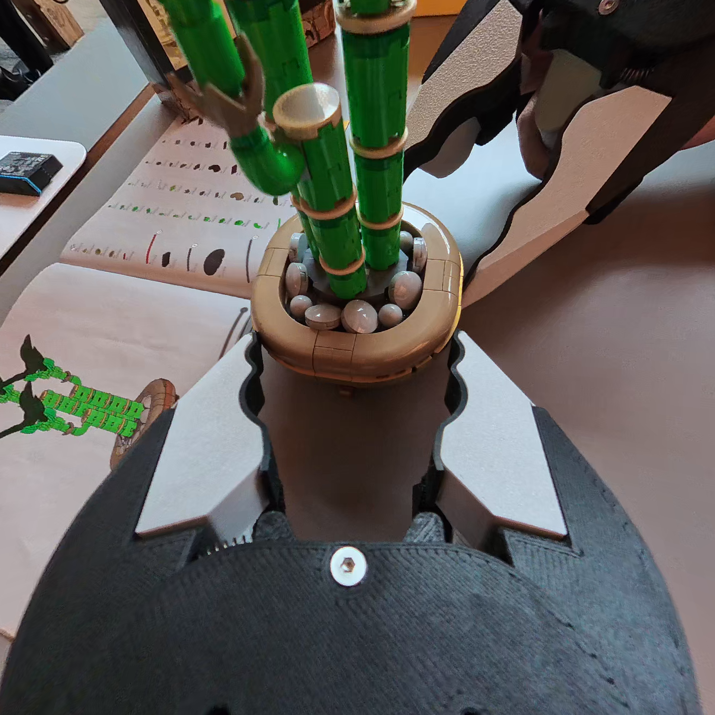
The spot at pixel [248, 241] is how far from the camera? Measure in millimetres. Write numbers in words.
Two hundred thirteen millimetres.
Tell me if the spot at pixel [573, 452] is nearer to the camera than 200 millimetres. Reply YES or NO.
YES.
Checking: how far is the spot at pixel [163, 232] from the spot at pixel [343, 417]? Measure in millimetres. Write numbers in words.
Two hundred millimetres.
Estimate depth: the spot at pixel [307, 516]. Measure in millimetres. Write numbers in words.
One hundred forty-seven millimetres.
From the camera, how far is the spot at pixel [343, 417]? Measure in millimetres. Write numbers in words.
One hundred sixty-three millimetres.
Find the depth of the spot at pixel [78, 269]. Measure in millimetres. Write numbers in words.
Two hundred twenty-six millimetres.
